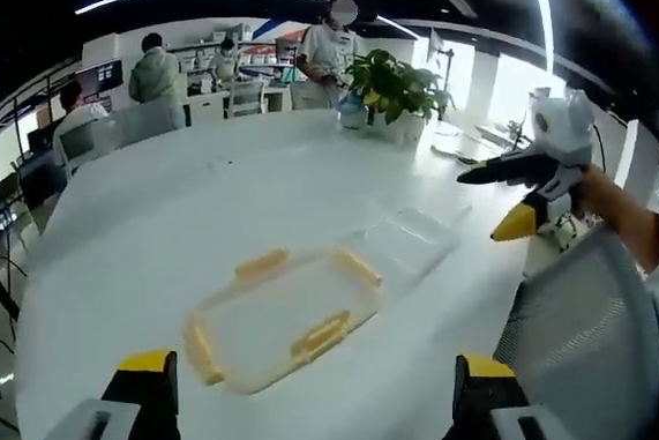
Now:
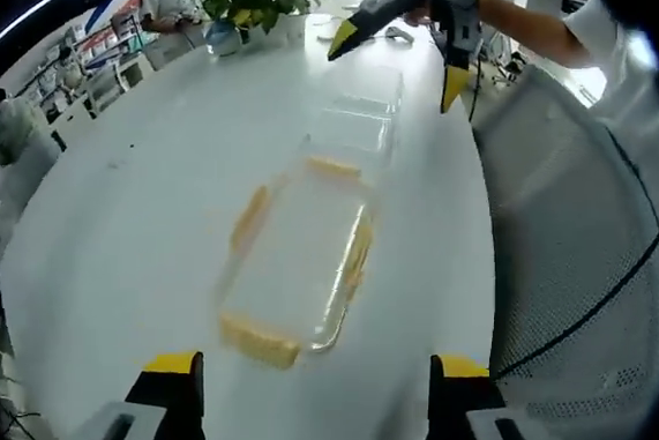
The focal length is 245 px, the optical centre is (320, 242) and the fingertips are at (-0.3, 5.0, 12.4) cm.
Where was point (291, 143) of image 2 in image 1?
[341, 231]
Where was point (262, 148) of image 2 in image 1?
[317, 222]
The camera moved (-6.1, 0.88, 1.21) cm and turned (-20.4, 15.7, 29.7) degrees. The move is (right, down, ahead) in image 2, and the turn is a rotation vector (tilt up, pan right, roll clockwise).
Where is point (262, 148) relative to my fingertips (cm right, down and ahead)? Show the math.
Match in image 1: (317, 222)
Lens distortion: too large to triangulate
Depth: about 29.6 cm
Right of the camera: about -7.5 cm
Down from the camera: about -12.3 cm
Offset = (right, down, depth) - fingertips = (-7.5, -12.3, 29.6) - (-0.3, 5.0, 12.4) = (-7.2, -17.3, 17.2) cm
Would the fingertips close on that exact spot? no
